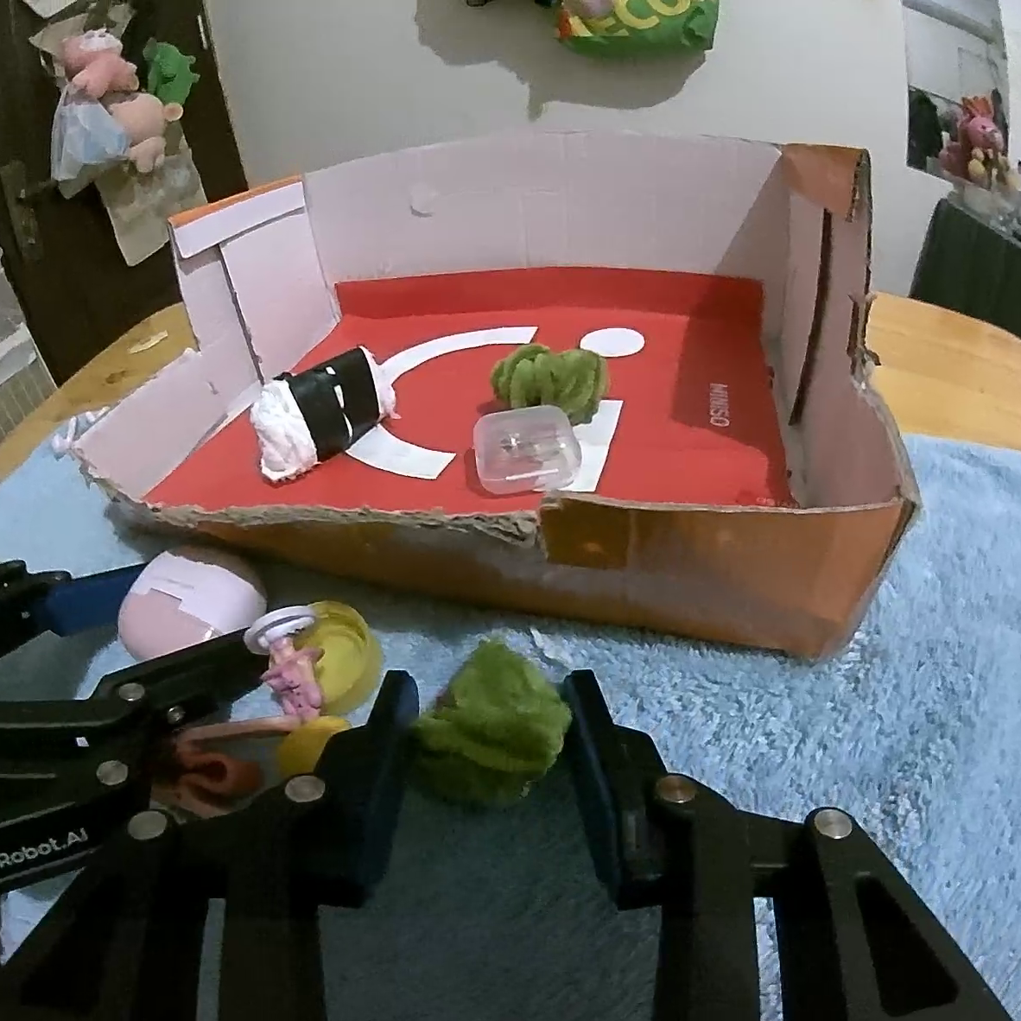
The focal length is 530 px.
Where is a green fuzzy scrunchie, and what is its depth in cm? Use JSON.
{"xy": [535, 376], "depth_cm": 18.9}
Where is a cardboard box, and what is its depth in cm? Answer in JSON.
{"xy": [737, 228], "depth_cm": 20.7}
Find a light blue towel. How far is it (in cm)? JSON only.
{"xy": [914, 723], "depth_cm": 9.9}
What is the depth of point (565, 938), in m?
0.087
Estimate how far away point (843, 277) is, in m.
0.123
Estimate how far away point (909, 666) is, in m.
0.109
